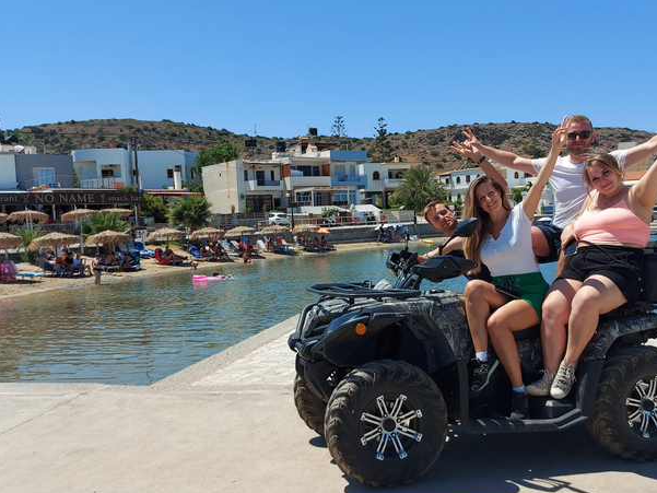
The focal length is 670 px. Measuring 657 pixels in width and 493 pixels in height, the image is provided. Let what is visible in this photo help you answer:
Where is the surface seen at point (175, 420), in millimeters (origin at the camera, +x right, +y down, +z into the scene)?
(-1370, 1556, 5959)

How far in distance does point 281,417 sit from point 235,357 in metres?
3.09

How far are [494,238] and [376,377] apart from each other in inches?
53.9

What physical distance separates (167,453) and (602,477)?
3.11 meters

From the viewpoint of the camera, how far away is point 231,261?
42286 mm

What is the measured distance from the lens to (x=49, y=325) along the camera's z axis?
17498mm

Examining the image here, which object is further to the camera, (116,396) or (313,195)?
(313,195)

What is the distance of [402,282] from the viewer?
4.84m

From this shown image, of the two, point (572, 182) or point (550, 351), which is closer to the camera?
point (550, 351)

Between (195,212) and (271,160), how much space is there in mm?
24689

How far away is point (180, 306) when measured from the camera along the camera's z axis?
2060 cm

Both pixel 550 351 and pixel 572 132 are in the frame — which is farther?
pixel 572 132

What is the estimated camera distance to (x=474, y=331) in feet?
14.5

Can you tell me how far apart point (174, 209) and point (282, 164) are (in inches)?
987

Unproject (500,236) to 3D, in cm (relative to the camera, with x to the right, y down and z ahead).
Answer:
(120, -7, 467)

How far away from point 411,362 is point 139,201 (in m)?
50.6

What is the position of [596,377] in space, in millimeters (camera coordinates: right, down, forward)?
(1772, 868, 4402)

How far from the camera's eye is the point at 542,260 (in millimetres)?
5604

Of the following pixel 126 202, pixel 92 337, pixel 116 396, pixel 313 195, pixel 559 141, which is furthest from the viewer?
pixel 313 195

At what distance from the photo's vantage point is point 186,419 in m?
5.99

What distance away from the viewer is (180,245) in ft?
152

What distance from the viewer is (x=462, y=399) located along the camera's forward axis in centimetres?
434

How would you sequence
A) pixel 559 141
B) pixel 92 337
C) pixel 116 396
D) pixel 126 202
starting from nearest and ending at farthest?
pixel 559 141 < pixel 116 396 < pixel 92 337 < pixel 126 202
